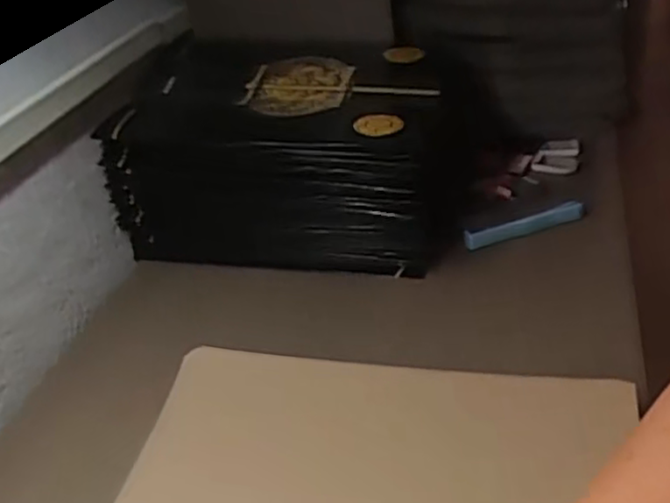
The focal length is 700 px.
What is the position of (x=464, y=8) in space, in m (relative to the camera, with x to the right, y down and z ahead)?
(0.169, -0.318, 0.909)

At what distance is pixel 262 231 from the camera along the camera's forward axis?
0.838 meters

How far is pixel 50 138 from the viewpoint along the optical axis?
75.3 cm

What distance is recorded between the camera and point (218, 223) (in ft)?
2.791

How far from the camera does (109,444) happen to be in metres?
0.767

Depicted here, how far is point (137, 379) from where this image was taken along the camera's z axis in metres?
0.801

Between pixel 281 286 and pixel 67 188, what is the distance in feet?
0.883

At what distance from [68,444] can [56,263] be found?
198 millimetres

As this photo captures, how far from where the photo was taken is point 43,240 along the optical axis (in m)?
0.756

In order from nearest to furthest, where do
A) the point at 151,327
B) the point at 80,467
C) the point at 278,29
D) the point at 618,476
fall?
1. the point at 618,476
2. the point at 80,467
3. the point at 151,327
4. the point at 278,29

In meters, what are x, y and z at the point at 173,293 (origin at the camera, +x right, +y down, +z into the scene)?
(-0.192, 0.050, 0.828)

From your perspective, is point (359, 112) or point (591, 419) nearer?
point (591, 419)

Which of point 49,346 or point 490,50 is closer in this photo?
point 49,346

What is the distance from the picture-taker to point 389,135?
0.750m

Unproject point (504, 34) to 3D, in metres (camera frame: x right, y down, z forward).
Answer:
(0.227, -0.290, 0.931)

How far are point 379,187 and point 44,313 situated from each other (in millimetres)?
387

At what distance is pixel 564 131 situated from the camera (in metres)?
1.023

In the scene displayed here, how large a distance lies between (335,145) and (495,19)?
0.334 meters

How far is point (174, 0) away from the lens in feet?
3.367

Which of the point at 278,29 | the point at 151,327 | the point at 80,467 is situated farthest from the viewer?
the point at 278,29

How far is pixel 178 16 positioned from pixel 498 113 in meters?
0.495

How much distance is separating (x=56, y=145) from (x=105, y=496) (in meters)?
0.383

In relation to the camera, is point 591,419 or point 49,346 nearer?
point 591,419
